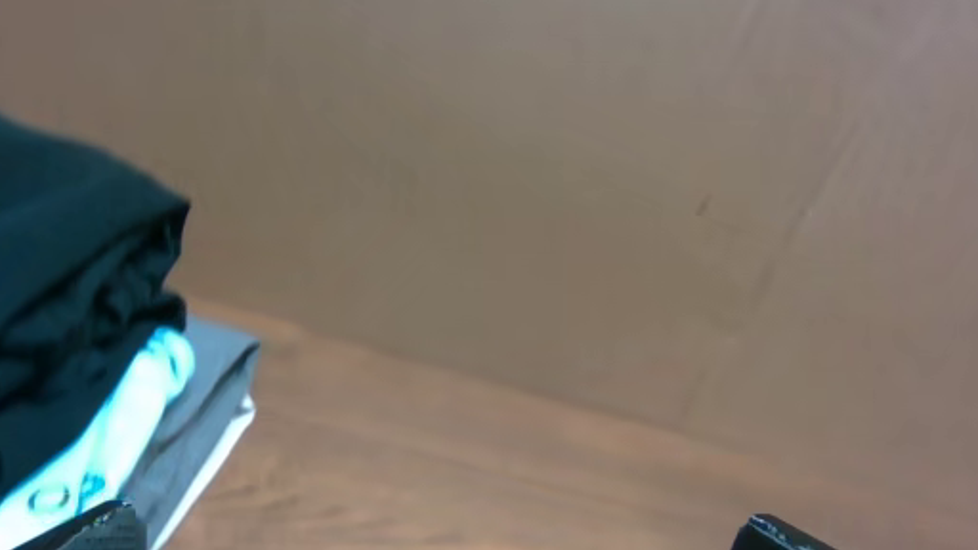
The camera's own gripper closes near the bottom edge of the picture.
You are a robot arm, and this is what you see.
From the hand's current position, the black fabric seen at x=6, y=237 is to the left.
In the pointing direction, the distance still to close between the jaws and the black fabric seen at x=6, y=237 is 17.9 cm.
